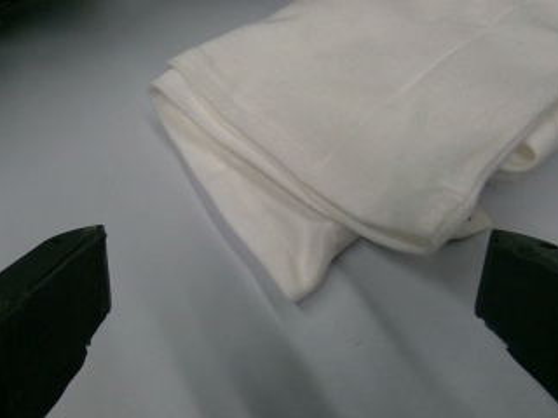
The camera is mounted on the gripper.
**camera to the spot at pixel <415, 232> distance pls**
106 millimeters

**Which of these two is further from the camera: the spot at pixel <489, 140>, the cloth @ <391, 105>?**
The cloth @ <391, 105>

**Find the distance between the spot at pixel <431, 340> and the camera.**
127 millimeters

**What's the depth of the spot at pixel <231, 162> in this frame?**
160 millimeters

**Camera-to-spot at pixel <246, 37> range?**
177 millimeters

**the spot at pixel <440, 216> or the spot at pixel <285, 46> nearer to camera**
The spot at pixel <440, 216>

